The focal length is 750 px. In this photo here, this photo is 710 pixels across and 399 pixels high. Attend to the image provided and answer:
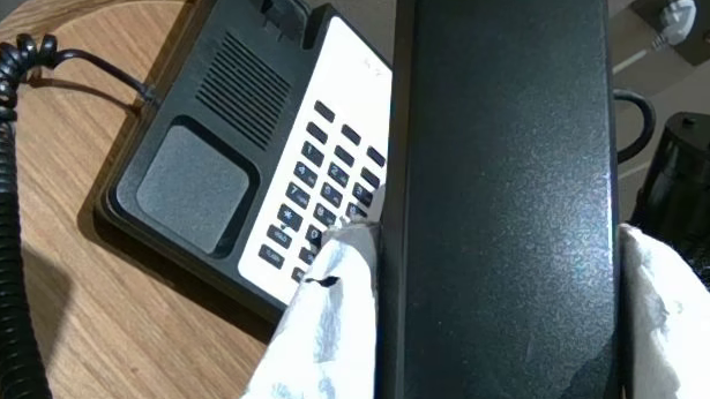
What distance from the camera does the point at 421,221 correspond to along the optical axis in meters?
0.10

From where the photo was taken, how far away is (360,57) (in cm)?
50.7

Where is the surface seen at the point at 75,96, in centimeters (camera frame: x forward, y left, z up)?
(39.8, 13.9, 5.0)

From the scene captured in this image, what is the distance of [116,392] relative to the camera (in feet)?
1.15

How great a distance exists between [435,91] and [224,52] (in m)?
0.34

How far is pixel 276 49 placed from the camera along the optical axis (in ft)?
1.50

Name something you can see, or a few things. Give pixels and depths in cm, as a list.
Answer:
- phone handset (499,208): 10.3 cm

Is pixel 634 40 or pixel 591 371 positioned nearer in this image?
pixel 591 371

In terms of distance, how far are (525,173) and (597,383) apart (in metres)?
0.03

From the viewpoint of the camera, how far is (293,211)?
1.385ft

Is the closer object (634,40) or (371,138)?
(371,138)

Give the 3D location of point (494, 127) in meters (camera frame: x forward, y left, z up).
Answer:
(0.108, -0.020, 0.010)

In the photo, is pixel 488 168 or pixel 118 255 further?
pixel 118 255

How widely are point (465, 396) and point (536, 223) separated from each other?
0.086 ft

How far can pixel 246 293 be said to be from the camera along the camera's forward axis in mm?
392

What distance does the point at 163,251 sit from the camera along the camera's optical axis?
0.38 meters

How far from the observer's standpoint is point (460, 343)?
96 mm

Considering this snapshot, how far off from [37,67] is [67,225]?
0.09 meters
